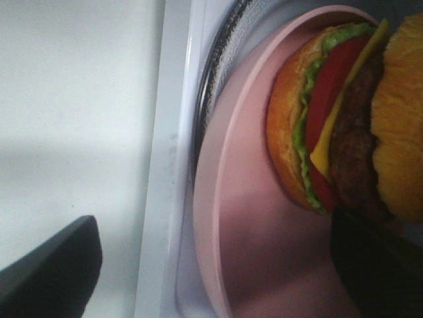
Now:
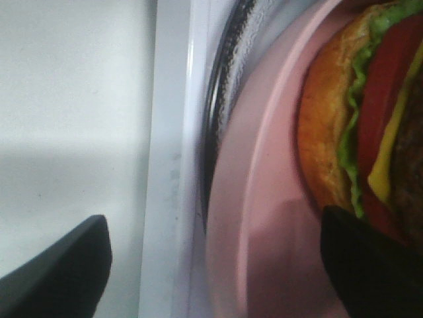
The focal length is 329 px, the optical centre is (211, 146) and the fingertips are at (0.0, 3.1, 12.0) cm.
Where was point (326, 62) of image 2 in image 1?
[289, 69]
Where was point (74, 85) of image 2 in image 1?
[97, 78]
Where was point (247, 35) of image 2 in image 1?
[231, 47]
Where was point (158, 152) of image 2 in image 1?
[160, 133]
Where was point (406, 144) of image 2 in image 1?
[338, 132]
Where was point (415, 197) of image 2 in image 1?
[342, 170]
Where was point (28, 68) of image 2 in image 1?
[62, 62]
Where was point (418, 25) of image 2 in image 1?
[357, 45]
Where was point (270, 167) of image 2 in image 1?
[245, 148]
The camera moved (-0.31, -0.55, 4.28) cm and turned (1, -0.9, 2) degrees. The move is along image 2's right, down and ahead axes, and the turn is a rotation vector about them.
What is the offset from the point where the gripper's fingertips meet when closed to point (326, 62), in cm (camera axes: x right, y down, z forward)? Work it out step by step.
In image 1: (289, 69)
Lens distortion: small
With the camera's turn undone = (289, 69) rotated by (-1, 0.9, -2) degrees = (292, 72)
Parallax in x = 292 − 326 = -34 px
Pixels from centre = 292 − 211 = 81 px
Depth = (focal length × move right − pixels from centre × move ahead) ÷ parallax = (329 × (-0.31) − 81 × 4.28) ÷ (-34) = (-101.99 − 346.68) ÷ (-34) = -448.67 ÷ (-34) = 13.2 cm
Right of the camera = (x − centre x) × depth ÷ focal length = (326 − 211) × 13.2 ÷ 329 = 4.6 cm
Down from the camera = (y − centre y) × depth ÷ focal length = (62 − 146) × 13.2 ÷ 329 = -3.4 cm
Offset = (right, down, depth) − fingertips = (4.6, -3.4, 13.2) − (0.0, 3.1, 12.0) = (4.6, -6.5, 1.2) cm
Between the fingers? no
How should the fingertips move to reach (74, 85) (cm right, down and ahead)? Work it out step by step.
In image 1: (97, 78)
Lens distortion: small
With the camera's turn undone = (97, 78) rotated by (-1, 0.9, -2) degrees = (101, 88)
Parallax in x = 101 − 74 = 27 px
Pixels from centre = 101 − 211 = -110 px
Depth = (focal length × move right − pixels from centre × move ahead) ÷ parallax = (329 × (-0.31) − (-110) × 4.28) ÷ 27 = (-101.99 − (-470.8)) ÷ 27 = 368.81 ÷ 27 = 13.7 cm
Right of the camera = (x − centre x) × depth ÷ focal length = (74 − 211) × 13.7 ÷ 329 = -5.7 cm
Down from the camera = (y − centre y) × depth ÷ focal length = (85 − 146) × 13.7 ÷ 329 = -2.5 cm
Offset = (right, down, depth) − fingertips = (-5.7, -2.5, 13.7) − (0.0, 3.1, 12.0) = (-5.7, -5.6, 1.7) cm
Between the fingers? no
